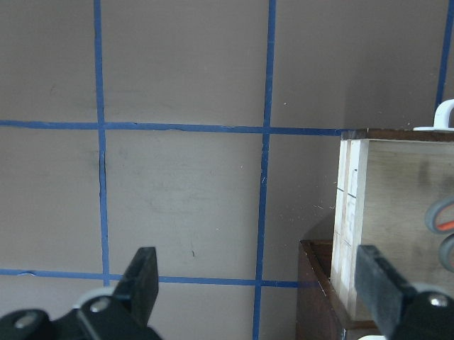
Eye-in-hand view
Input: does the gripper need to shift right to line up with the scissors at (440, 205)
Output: yes
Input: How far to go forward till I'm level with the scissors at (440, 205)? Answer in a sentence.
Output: Along the gripper's pointing direction, the scissors at (440, 205) lie ahead of the fingertips by 20.6 cm.
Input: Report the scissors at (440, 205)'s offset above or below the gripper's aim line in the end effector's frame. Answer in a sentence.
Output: For the arm to point straight at the scissors at (440, 205), its up/down shift in the gripper frame is 4.4 cm down.
